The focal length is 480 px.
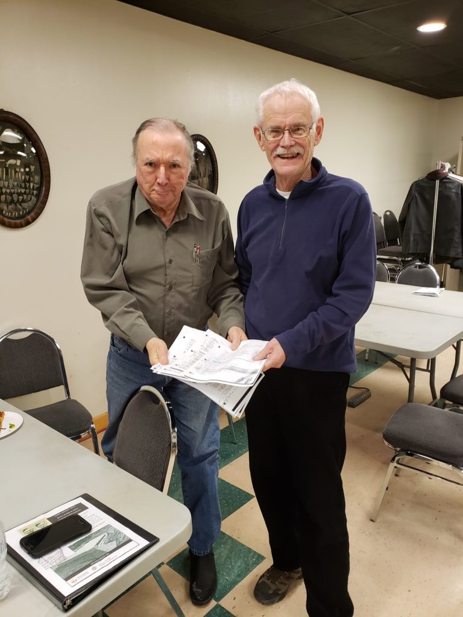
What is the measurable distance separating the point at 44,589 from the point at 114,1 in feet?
10.0

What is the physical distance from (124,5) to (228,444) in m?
2.72

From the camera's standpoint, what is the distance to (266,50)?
401cm

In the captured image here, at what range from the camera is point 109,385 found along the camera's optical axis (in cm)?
172

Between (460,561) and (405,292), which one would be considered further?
(405,292)

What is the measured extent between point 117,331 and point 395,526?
5.22 ft

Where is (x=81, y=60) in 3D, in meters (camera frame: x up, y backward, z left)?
(1.41, -2.72, 0.85)

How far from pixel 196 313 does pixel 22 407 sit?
1.67m

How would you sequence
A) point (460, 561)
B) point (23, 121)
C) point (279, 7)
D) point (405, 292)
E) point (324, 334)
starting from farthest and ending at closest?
point (405, 292) > point (279, 7) > point (23, 121) > point (460, 561) > point (324, 334)

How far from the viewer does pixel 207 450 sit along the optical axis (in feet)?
5.68

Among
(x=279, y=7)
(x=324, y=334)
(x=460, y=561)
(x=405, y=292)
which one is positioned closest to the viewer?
(x=324, y=334)

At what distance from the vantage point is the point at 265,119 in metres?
1.33

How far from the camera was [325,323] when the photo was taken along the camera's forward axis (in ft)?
4.25

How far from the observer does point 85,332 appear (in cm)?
298

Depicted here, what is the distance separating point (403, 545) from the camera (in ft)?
6.77

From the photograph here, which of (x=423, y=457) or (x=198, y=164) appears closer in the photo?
(x=423, y=457)

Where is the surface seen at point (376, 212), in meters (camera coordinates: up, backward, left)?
(1.23, -6.15, -1.86)

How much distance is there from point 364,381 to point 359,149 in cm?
297

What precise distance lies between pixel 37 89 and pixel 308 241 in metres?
2.01

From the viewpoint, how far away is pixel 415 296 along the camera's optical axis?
3.41 m

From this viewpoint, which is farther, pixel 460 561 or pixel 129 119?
pixel 129 119

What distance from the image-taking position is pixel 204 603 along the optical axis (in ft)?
5.71

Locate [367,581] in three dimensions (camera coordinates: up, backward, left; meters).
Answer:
(-1.06, -1.86, -0.53)
